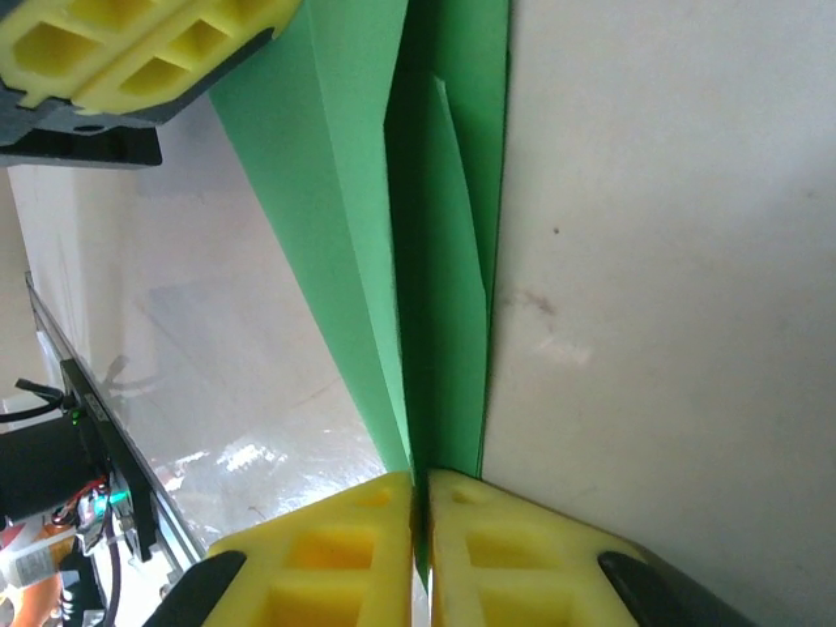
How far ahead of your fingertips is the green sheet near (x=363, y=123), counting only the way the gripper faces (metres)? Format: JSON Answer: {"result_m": 0.013}
